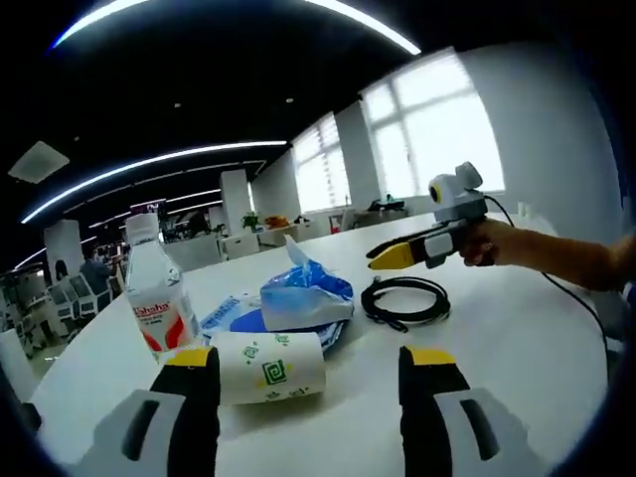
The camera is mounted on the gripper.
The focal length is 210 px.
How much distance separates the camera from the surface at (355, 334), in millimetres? 245 millimetres.
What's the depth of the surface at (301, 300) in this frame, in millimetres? 228 millimetres.
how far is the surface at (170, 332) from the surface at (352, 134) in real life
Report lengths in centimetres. 365.6 centimetres.
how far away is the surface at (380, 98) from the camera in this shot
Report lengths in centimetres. 237.0 centimetres.
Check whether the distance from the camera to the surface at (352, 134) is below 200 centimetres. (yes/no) No.
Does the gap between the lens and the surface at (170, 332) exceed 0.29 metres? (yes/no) No.
